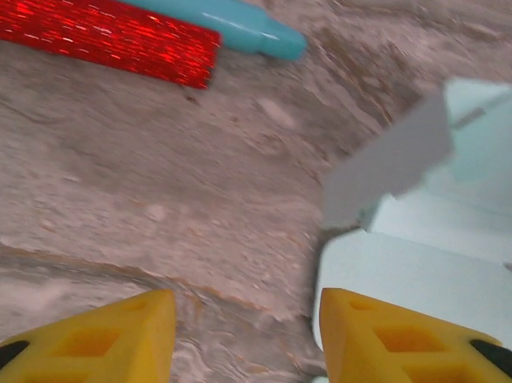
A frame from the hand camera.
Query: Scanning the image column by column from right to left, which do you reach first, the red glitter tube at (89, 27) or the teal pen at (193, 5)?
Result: the teal pen
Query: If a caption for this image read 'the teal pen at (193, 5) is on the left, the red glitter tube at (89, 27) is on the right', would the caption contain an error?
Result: yes
